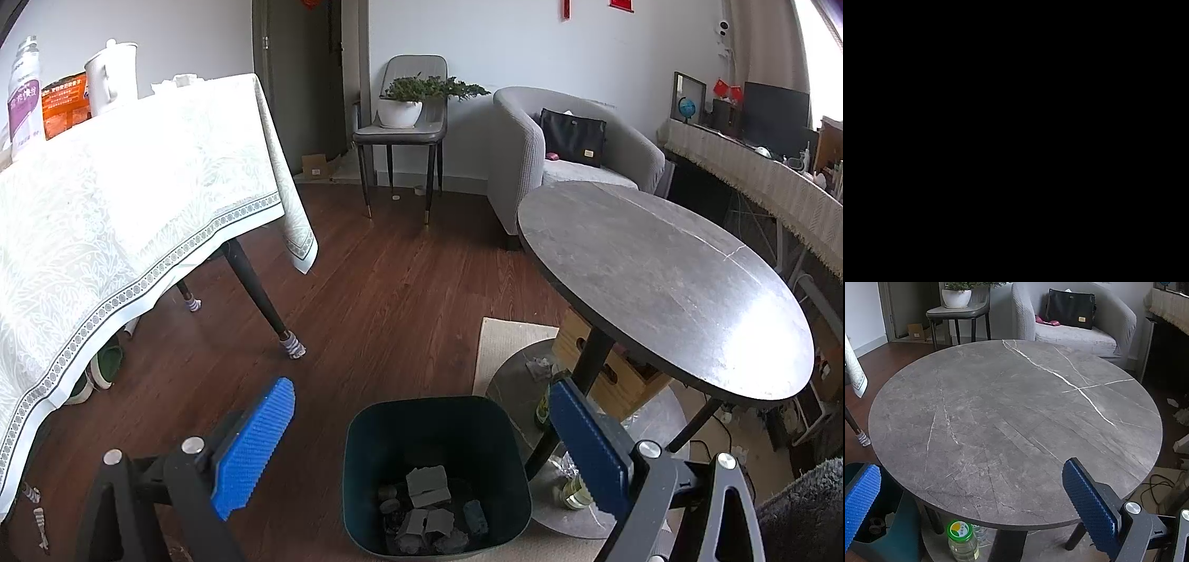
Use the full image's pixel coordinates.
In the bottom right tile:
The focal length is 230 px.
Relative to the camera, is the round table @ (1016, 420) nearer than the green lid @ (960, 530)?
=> yes
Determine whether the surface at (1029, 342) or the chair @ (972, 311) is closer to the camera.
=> the surface at (1029, 342)
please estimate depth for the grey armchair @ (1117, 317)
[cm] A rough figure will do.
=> 109 cm
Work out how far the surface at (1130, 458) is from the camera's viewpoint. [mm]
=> 247 mm
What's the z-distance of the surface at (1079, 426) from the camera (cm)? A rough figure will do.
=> 29 cm
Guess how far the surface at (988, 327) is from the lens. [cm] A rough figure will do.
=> 173 cm
